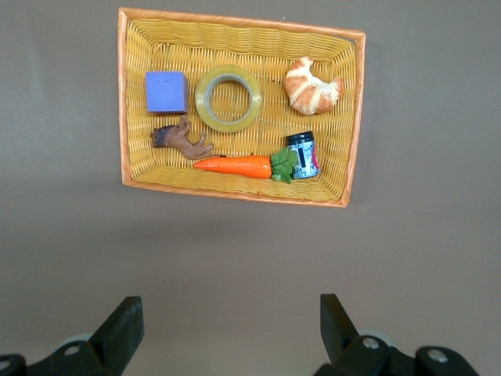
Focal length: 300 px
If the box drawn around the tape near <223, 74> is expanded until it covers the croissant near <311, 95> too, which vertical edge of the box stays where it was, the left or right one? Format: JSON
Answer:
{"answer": "left"}
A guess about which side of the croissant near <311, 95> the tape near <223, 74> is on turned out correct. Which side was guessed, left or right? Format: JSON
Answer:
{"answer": "left"}
